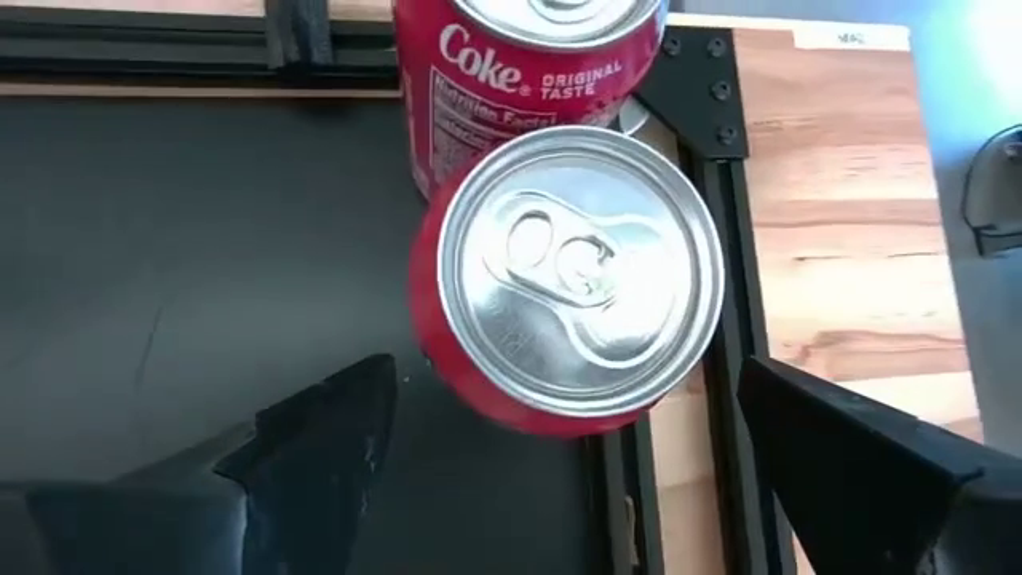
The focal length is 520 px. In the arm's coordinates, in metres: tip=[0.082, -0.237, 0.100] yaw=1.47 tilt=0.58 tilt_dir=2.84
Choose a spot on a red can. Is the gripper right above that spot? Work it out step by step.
Red can: at (562, 288)
Where the gripper would land: (567, 377)
Offset right in the image ~ -0.004 m
Offset up in the image ~ 0.017 m
Image right, in the arm's axes = (cos(yaw), sin(yaw)) = (cos(1.47), sin(1.47)) = (0.101, 0.995)
Image up, in the arm's axes = (-sin(yaw), cos(yaw)) = (-0.995, 0.101)
Move = offset right * image right + offset up * image up = -0.004 * (0.101, 0.995) + 0.017 * (-0.995, 0.101) = (-0.017, -0.002) m
Goal = tip + move = (0.082, -0.237) + (-0.017, -0.002) = (0.065, -0.239) m
Distance to move = sqrt((-0.017)**2 + (-0.002)**2) = 0.017 m
Lined up (within 0.02 m)? 0.017 < 0.02, so yes
